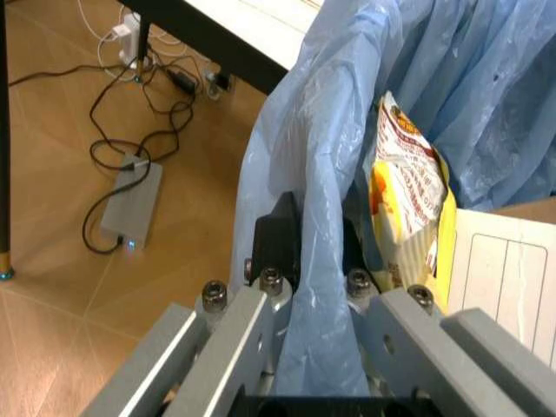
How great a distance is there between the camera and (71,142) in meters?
0.985

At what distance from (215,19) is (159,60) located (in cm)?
122.2

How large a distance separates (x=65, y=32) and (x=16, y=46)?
180 millimetres

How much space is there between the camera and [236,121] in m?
1.410

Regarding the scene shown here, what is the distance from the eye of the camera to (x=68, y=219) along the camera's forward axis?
2.868 feet

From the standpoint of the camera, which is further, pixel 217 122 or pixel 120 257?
pixel 217 122

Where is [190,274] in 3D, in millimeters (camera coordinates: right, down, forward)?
(-292, 168, 971)

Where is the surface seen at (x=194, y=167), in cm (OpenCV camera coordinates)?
(-33.8, -13.0, 117.4)

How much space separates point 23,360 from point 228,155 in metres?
0.857

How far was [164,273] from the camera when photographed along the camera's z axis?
36.79 inches

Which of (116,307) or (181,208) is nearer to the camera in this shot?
(116,307)

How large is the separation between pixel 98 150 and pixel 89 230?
25.3 cm

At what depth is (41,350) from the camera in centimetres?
71.6

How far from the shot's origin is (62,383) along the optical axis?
0.708 metres

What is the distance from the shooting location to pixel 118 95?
1.156 metres

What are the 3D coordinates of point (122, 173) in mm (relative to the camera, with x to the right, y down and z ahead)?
(-534, -93, 983)

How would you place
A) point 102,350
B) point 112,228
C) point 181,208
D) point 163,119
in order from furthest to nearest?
point 163,119 > point 181,208 > point 112,228 > point 102,350

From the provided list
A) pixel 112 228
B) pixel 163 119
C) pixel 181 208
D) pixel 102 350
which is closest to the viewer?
pixel 102 350

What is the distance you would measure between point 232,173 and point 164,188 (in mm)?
299

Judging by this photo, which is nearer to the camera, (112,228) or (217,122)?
(112,228)

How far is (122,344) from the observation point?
79.8cm

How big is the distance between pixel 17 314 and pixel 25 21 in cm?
91.6

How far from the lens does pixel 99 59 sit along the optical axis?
46.79 inches
